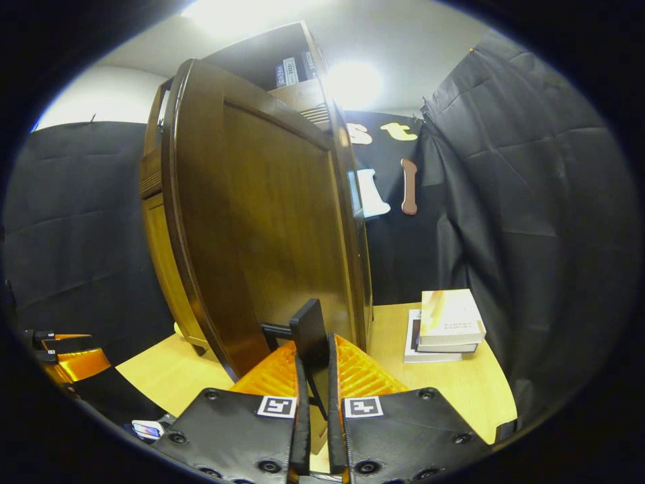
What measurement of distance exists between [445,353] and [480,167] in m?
0.811

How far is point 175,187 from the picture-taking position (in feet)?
0.287

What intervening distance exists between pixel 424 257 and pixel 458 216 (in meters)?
0.294

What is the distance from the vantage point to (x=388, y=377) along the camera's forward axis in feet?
0.260

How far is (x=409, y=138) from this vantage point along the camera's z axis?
3.342ft

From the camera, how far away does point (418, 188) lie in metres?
0.974

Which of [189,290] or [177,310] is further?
[177,310]

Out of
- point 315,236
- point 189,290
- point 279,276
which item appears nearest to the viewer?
point 189,290

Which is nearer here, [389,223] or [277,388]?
[277,388]

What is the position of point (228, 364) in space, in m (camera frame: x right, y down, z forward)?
(-0.061, 0.089, 0.108)

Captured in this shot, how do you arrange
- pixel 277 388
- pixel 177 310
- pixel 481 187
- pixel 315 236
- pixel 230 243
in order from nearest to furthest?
pixel 277 388, pixel 230 243, pixel 315 236, pixel 177 310, pixel 481 187

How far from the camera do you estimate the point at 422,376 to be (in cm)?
37.9

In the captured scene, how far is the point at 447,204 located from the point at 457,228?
6.24 inches

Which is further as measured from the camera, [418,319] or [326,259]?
[418,319]

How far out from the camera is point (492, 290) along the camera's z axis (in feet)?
2.321

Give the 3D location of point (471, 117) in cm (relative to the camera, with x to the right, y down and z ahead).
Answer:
(64.5, -61.7, 60.3)

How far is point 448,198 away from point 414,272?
0.487 m

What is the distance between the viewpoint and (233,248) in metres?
0.126

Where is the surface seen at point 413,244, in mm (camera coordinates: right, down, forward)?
(418, 10, 923)

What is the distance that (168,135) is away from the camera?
82 millimetres

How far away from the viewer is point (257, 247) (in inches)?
5.90

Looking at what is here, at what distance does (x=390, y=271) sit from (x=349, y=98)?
129.2cm

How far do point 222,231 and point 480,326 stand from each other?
0.540 metres
